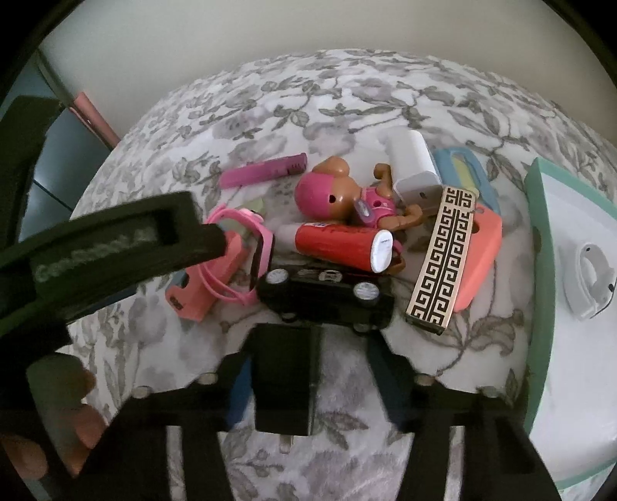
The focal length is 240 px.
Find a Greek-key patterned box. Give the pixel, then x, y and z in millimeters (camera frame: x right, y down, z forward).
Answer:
(444, 262), at (60, -4, 98)

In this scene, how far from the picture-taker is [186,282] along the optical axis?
5.94 inches

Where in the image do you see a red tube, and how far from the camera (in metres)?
(339,242), 0.115 metres

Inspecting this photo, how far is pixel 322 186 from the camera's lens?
13.1 cm

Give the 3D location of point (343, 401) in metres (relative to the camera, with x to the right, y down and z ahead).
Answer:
(0.017, 0.072, 0.117)

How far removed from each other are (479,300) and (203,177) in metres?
0.27

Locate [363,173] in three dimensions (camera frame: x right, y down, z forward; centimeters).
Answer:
(3.9, -7.6, 16.9)

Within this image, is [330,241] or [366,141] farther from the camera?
[366,141]

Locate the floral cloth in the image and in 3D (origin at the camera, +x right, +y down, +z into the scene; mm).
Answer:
(347, 100), at (39, -192, 214)

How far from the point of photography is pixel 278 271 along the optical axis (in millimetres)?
115

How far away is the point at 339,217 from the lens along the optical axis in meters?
0.14

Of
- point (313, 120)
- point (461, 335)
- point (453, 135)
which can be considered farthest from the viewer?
point (313, 120)

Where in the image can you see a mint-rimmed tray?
[540,269]

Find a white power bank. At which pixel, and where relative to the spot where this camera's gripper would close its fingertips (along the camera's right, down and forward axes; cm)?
(413,162), offset (5.5, -9.8, -1.4)

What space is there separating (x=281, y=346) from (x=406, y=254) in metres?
0.09

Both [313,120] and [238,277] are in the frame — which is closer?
[238,277]

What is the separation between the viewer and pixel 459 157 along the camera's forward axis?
0.14 m

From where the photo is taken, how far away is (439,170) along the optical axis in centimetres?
14.0

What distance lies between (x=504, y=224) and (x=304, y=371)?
0.16 meters

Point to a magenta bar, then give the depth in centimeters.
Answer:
[262, 171], 18.5 centimeters

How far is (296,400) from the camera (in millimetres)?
96

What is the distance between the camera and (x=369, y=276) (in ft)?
0.36

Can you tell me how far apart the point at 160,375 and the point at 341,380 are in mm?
142
